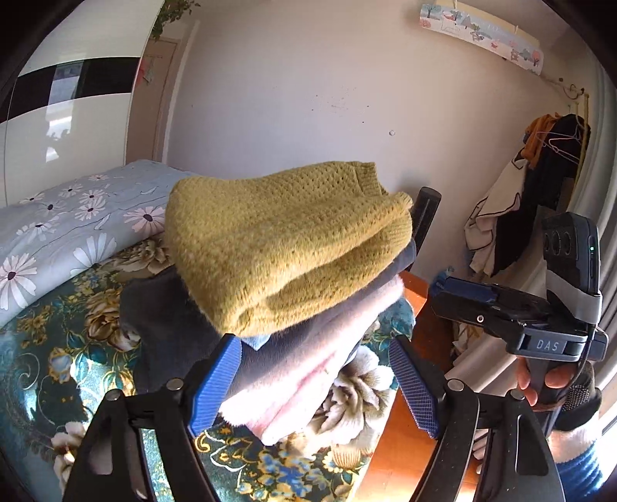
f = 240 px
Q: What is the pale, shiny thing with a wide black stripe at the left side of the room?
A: It looks like a wardrobe.
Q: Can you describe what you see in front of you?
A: I see a bedroom with a pile of folded clothes in front of my gripper jaws, resting on a dark floral cover. Behind it are a plain pale wall and, on the left, bedding with a daisy pattern. On the right, a hand holds another black gripper device, and clothes hang near a curtain.
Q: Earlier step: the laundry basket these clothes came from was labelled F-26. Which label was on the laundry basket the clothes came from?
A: The laundry basket was labelled F-26.
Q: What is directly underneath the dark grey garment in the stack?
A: A pale pink garment.
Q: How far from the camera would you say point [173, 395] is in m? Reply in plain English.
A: Relative to the camera, point [173, 395] sits at a depth of 0.065 m.
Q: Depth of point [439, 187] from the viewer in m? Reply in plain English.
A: Point [439, 187] sits 1.356 m from the camera.
